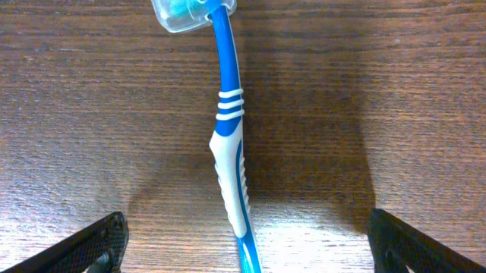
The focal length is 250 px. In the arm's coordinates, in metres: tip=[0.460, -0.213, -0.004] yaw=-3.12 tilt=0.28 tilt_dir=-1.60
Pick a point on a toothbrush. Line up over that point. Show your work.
Toothbrush: pixel (183, 14)
Where the gripper would land: (240, 226)
Offset right in the picture ≈ -0.017 m
Offset up in the picture ≈ 0.073 m
Picture right, in the arm's axes = (cos(yaw), sin(yaw)) = (cos(-3.12), sin(-3.12)) = (-1.000, -0.022)
Picture up, in the arm's axes = (-sin(yaw), cos(yaw)) = (0.022, -1.000)
Move = offset right × picture right + offset up × picture up = -0.017 × (-1.000, -0.022) + 0.073 × (0.022, -1.000) = (0.019, -0.073) m
Target = tip + move = (0.460, -0.213) + (0.019, -0.073) = (0.479, -0.286) m
Length of the move = √(0.019² + (-0.073)²) = 0.075 m
Lined up to begin with (within 0.02 m)? 0.075 ≥ 0.02, so no
